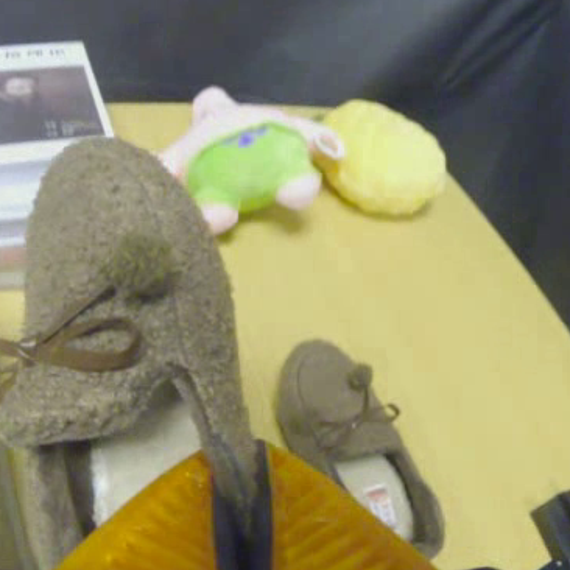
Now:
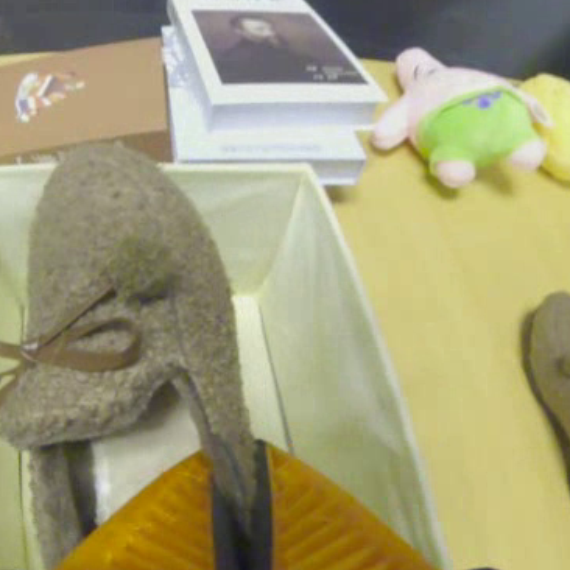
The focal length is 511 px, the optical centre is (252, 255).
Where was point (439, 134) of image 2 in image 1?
[200, 177]
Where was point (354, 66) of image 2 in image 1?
[99, 118]
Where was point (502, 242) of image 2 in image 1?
[279, 285]
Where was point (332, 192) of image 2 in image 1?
hidden
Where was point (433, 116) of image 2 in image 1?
[195, 158]
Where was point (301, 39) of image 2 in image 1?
[57, 95]
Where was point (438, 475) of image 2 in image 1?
hidden
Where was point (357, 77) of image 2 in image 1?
[96, 129]
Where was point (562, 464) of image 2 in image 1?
hidden
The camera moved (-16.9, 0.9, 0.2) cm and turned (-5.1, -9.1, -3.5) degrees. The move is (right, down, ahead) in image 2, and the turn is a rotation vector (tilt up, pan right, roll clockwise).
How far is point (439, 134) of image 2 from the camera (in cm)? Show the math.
Same point in image 1: (200, 177)
Lens distortion: too large to triangulate
Depth ≈ 52.1 cm
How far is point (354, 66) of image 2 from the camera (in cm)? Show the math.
Same point in image 1: (99, 118)
Lens distortion: too large to triangulate
Depth ≈ 48.3 cm
